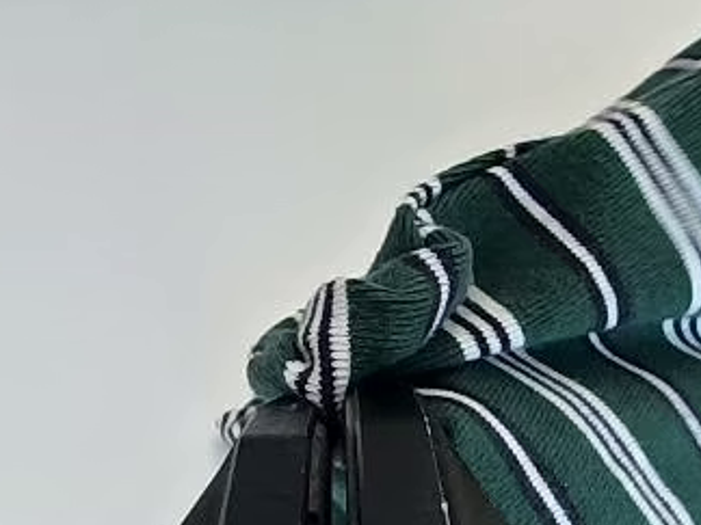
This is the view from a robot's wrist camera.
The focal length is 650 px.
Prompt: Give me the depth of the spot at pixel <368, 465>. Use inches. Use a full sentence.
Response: Measured from the camera, the spot at pixel <368, 465> is 2.7in away.

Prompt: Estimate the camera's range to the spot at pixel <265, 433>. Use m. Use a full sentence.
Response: The distance from the camera to the spot at pixel <265, 433> is 0.074m.

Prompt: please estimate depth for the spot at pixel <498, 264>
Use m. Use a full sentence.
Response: From the lens, the spot at pixel <498, 264> is about 0.111m away.

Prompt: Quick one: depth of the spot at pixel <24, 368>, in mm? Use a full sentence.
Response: The spot at pixel <24, 368> lies at roughly 166mm from the camera.

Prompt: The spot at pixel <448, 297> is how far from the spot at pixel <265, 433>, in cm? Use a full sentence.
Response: Measured in 3D, the distance from the spot at pixel <265, 433> to the spot at pixel <448, 297> is 3.6cm.

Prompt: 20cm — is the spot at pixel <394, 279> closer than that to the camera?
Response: yes

